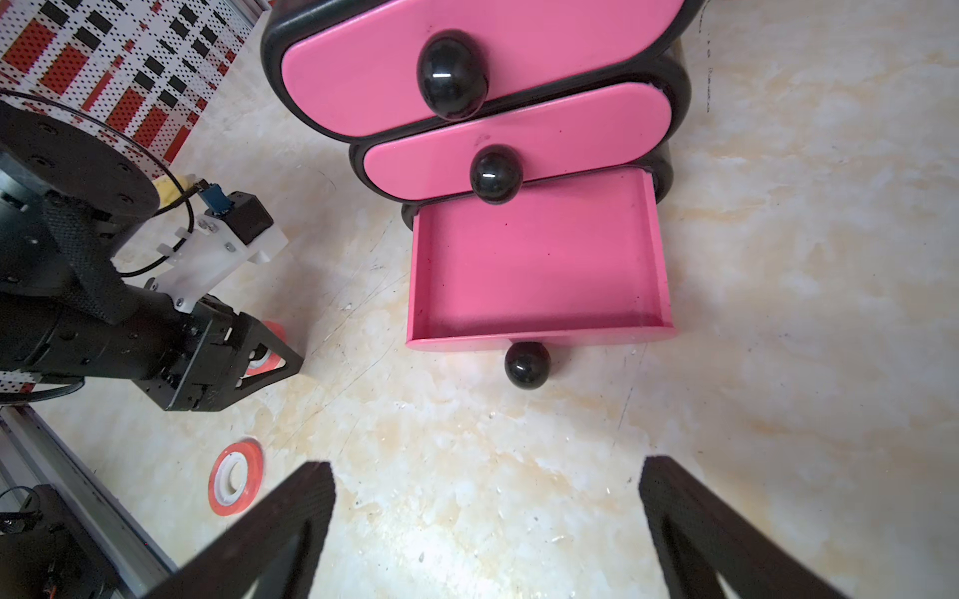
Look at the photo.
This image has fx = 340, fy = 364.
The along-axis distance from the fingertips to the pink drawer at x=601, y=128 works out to 13.1 cm.
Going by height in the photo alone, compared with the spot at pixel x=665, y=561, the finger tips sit higher.
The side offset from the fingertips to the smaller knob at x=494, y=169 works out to 0.6 cm to the right.
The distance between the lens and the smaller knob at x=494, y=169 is 18.7 cm.
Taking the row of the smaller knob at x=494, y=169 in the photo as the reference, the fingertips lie below it.
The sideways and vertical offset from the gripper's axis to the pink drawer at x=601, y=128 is 6.1 cm to the right and 8.2 cm up.
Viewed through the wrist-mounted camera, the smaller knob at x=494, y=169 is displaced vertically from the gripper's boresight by 6.3 cm up.
